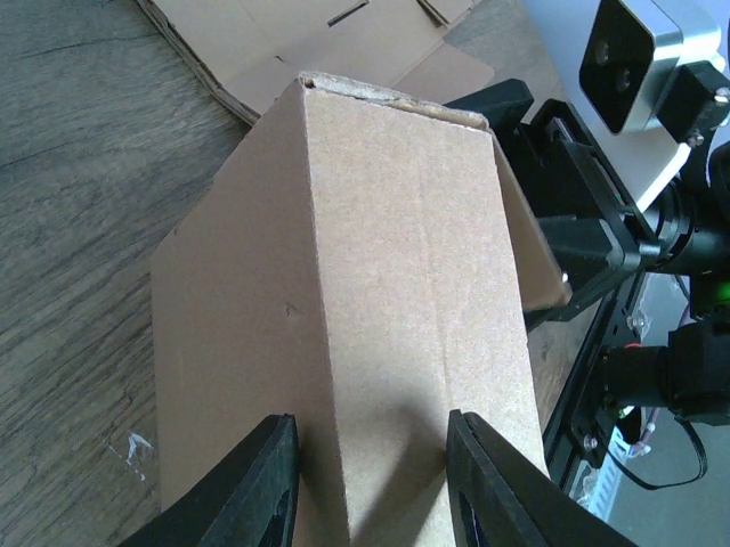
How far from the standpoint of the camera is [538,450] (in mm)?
111

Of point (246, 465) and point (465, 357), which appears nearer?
point (246, 465)

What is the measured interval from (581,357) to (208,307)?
0.443 m

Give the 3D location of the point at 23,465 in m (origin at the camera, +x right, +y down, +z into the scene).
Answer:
(-0.150, 0.082, 0.192)

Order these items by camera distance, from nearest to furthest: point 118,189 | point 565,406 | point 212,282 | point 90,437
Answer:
point 212,282, point 90,437, point 118,189, point 565,406

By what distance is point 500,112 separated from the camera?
22.0 cm

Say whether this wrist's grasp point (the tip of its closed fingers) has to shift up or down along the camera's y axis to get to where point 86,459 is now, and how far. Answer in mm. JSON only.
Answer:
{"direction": "down", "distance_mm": 50}

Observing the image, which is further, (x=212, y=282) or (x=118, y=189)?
(x=118, y=189)

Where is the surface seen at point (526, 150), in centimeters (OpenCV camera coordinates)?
(8.1, -6.5, 22.9)

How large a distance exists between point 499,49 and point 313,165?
0.486 m

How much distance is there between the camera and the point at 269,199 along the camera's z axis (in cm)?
10.8

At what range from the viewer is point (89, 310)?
21.7 cm

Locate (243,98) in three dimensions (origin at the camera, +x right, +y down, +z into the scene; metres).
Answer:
(-0.077, -0.109, 0.272)

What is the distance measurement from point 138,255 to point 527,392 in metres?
0.207

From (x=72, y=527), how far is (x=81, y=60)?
23.1 centimetres

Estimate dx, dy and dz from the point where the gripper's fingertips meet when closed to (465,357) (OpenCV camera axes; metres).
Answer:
(0.022, -0.016, 0.010)

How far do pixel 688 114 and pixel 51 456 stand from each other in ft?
0.964

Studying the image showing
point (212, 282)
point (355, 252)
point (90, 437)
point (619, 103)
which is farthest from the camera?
point (90, 437)

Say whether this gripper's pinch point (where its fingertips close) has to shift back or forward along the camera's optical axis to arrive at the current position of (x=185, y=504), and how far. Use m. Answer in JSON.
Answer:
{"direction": "back", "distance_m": 0.037}

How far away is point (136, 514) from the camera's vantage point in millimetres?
214

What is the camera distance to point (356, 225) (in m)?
0.096

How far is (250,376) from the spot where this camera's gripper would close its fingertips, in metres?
0.040

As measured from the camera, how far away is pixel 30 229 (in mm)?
208

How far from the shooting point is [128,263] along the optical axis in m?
0.231

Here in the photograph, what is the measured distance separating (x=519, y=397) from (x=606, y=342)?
1.496 ft

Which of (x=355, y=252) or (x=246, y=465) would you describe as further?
(x=355, y=252)

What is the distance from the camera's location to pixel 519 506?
2.23 inches
